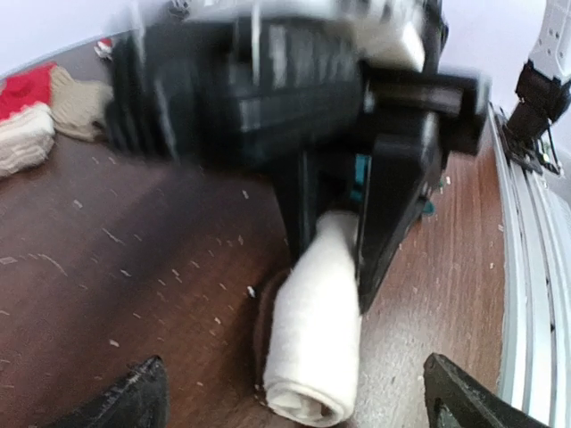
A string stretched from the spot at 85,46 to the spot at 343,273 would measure 0.572 meters.
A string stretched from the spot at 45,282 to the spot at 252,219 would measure 0.130 meters.
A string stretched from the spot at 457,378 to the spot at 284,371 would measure 0.053 meters.
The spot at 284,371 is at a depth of 0.086 meters.
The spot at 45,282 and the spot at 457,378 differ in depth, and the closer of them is the spot at 457,378.
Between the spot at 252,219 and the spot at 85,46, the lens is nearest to the spot at 252,219.
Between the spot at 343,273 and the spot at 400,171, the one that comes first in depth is the spot at 400,171.
